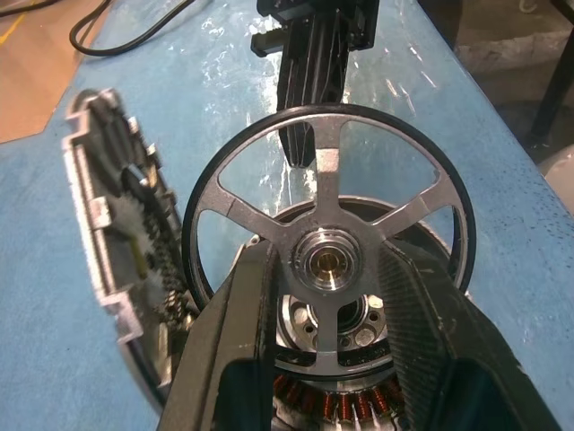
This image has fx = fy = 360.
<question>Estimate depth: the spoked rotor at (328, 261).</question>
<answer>Around 0.101 m</answer>
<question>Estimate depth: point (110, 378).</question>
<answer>Around 0.165 m</answer>
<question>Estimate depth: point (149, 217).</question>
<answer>Around 0.099 m</answer>
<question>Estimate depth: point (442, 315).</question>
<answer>Around 0.066 m</answer>
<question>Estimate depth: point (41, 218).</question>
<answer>Around 0.252 m</answer>
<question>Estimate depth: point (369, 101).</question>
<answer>Around 0.246 m</answer>
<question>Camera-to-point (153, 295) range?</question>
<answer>Around 0.083 m</answer>
